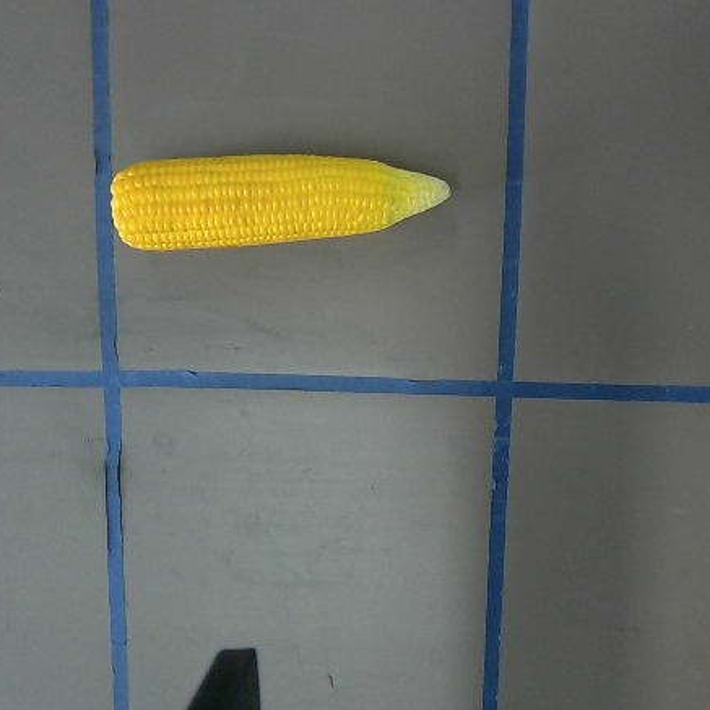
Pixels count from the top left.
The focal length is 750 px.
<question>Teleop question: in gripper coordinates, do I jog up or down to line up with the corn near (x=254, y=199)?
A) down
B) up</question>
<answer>B) up</answer>
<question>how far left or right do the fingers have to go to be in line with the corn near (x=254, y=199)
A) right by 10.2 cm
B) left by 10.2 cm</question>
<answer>B) left by 10.2 cm</answer>
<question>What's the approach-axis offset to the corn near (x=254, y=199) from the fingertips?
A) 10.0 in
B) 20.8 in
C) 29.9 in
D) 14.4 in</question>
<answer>A) 10.0 in</answer>
